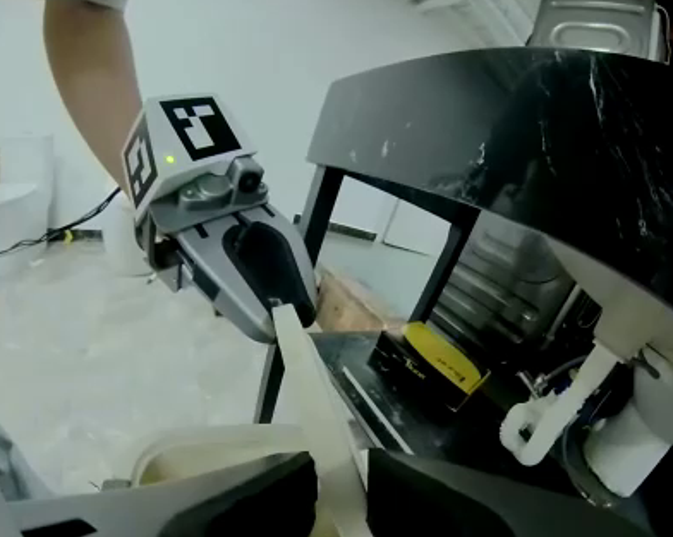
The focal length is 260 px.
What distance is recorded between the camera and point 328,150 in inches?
15.78

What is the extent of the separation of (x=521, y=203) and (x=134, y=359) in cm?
107.7

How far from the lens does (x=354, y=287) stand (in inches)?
46.27

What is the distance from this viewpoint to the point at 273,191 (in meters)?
2.110

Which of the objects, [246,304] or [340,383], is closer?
[246,304]

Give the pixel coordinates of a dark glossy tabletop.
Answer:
[610,158]

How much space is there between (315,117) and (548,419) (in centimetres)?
233.7

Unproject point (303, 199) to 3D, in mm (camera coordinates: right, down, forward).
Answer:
(-283, -591, 2249)

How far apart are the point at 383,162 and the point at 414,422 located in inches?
16.36

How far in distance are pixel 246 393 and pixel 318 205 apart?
26.13 inches

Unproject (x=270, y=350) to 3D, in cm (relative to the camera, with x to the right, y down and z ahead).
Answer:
(-14.8, 17.9, 54.8)

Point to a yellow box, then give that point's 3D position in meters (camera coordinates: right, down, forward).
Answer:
(447, 364), at (0.256, 0.213, 0.540)

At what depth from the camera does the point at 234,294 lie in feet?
0.529

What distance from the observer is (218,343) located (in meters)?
0.949

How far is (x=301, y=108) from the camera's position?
1982 mm

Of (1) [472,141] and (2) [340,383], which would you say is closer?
(1) [472,141]

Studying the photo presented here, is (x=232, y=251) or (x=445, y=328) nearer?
(x=232, y=251)

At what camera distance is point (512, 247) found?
81.5 cm

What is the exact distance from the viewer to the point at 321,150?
0.419 m
